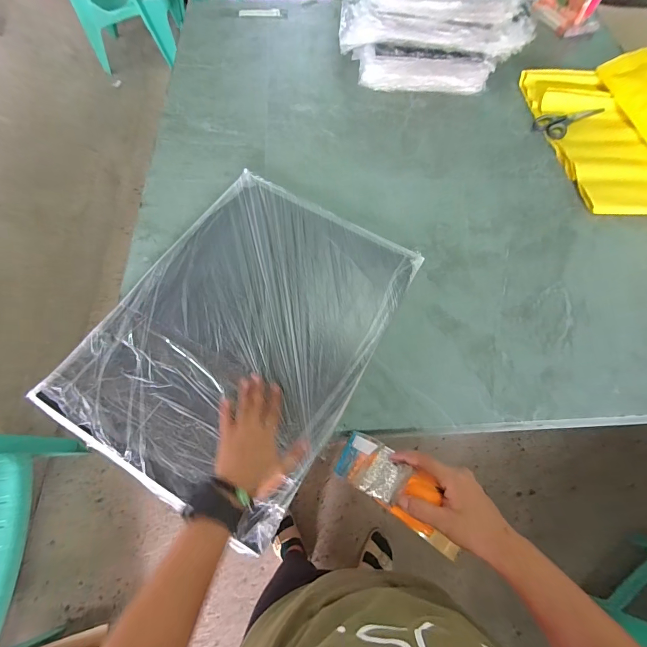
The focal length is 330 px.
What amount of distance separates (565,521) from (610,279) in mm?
1039

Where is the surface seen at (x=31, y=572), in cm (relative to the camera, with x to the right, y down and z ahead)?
(-93.1, 79.2, 106.0)

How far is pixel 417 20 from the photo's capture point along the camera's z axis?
2.342 feet

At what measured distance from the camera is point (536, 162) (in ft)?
2.385

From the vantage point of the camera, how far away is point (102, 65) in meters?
2.053

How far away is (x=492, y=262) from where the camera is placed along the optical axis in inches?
24.09

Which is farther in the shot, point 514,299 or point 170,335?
point 514,299

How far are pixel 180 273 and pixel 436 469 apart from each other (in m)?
0.468

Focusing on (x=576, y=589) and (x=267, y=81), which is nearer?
(x=576, y=589)

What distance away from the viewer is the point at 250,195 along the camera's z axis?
0.624 metres

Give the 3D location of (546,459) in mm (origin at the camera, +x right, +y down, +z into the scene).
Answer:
(841, 514, 1257)

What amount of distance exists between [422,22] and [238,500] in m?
0.961

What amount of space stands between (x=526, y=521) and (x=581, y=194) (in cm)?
110.0

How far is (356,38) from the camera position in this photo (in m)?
0.773

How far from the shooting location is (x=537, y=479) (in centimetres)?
123.8

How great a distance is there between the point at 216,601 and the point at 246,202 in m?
1.178

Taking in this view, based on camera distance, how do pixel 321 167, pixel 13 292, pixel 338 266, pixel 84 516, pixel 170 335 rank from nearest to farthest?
pixel 170 335
pixel 338 266
pixel 321 167
pixel 84 516
pixel 13 292

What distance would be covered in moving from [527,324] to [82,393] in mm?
692

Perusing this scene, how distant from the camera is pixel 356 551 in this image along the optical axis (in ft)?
3.657

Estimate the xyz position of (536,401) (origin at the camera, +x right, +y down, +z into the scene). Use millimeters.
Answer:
(325, 120, 508)

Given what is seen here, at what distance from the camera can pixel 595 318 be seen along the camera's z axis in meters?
0.568

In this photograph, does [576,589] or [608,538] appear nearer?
[576,589]

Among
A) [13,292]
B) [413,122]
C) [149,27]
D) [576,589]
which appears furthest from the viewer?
[149,27]
